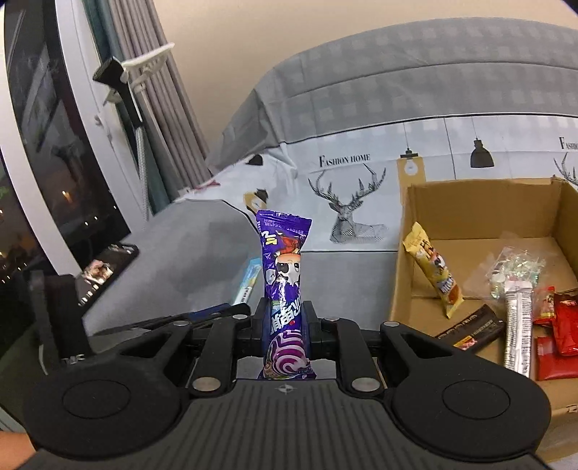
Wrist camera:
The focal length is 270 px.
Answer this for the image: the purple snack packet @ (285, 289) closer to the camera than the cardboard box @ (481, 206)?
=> Yep
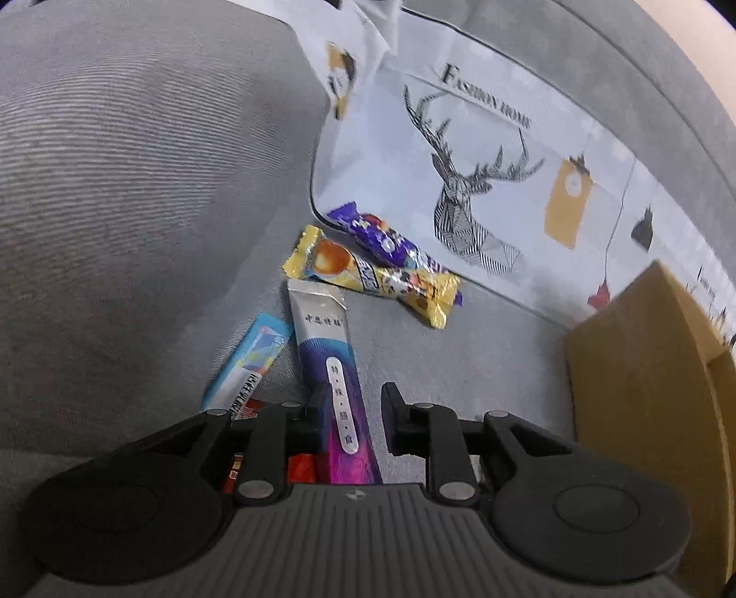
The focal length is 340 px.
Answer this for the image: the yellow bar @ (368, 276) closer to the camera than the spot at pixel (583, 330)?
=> Yep
